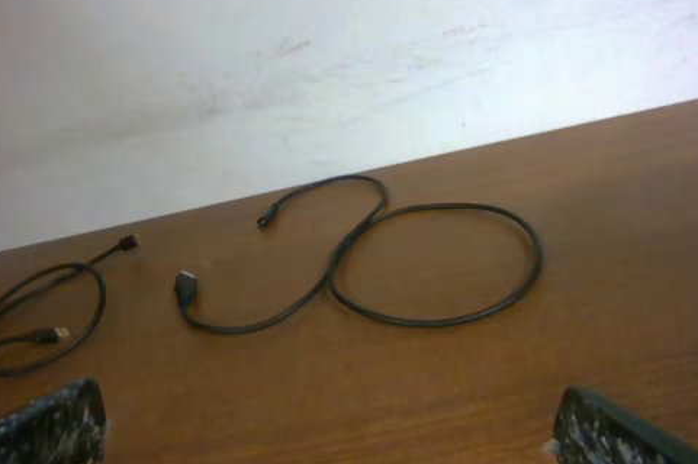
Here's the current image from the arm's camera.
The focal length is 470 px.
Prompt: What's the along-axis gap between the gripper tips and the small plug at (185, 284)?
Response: Approx. 32 cm.

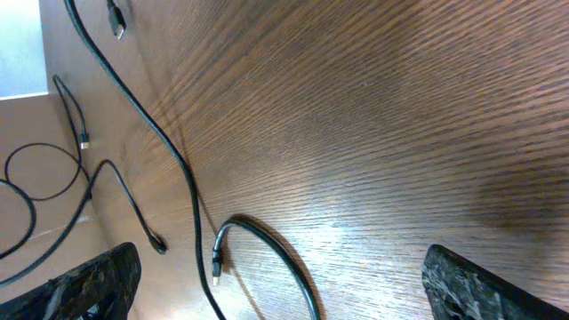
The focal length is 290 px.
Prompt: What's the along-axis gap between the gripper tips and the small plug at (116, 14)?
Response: Approx. 22 cm.

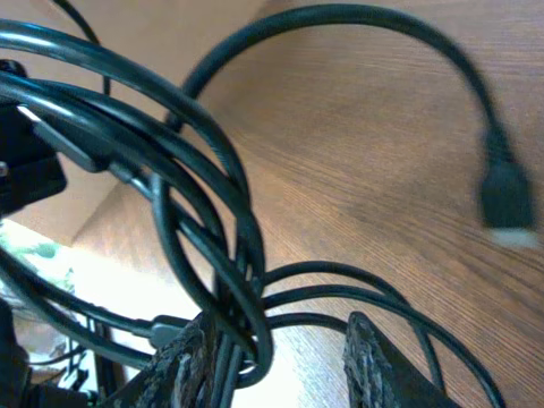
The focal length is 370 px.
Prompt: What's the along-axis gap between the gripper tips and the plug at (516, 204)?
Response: Approx. 16 cm.

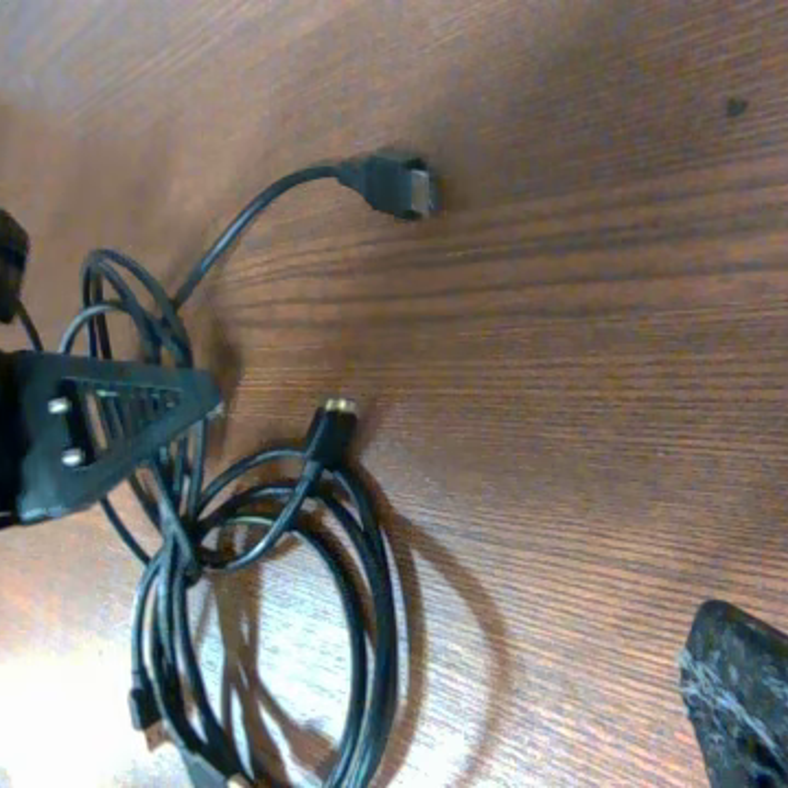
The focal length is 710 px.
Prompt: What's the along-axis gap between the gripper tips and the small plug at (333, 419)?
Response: Approx. 17 cm.

